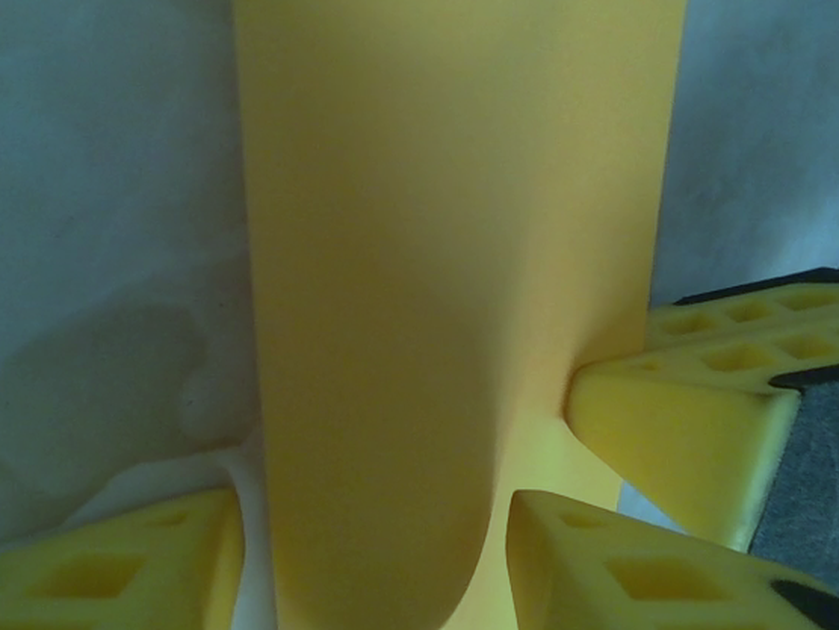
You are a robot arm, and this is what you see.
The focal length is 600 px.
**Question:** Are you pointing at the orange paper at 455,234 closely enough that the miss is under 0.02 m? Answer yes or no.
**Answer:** no

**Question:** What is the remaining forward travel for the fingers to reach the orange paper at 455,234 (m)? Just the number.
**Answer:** 0.022

